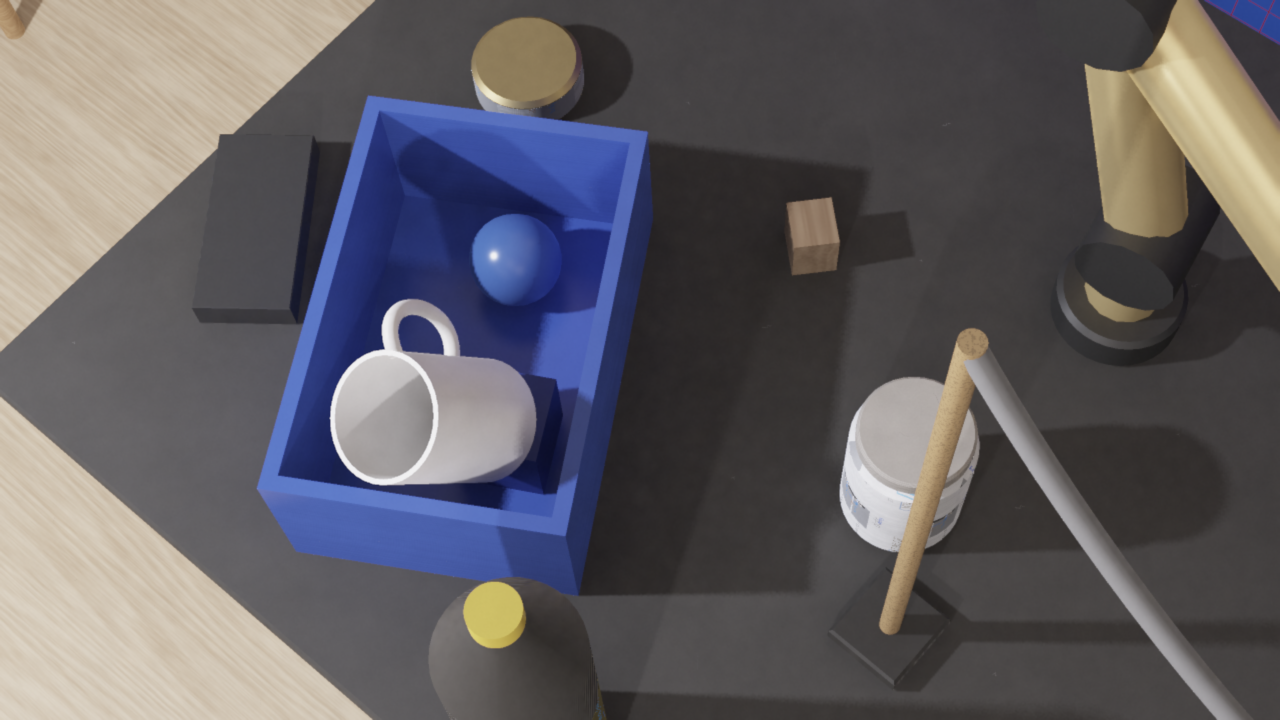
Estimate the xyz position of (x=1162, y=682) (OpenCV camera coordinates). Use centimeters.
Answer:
(34.5, 21.3, 120.0)

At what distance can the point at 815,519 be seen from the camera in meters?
1.26

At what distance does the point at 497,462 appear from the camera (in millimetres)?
1166

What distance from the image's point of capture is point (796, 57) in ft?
4.67

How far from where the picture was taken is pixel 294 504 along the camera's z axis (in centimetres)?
117.0

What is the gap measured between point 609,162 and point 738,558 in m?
0.29

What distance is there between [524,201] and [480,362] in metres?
0.22

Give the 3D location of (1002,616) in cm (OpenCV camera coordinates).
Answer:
(24.4, 17.3, 122.4)

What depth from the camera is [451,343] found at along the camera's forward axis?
3.898ft

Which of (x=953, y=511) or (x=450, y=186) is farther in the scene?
(x=450, y=186)

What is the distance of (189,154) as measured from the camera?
240.6 cm

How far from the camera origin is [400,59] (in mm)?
1436

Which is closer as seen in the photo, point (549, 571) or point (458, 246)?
point (549, 571)

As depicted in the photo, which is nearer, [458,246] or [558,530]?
[558,530]

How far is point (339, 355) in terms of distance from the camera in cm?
126.1

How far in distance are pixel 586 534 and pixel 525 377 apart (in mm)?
115

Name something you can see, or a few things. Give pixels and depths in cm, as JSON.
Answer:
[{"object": "can", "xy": [528, 69], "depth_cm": 138.5}, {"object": "bottle", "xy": [514, 655], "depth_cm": 93.3}]

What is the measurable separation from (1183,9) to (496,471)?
0.51 m
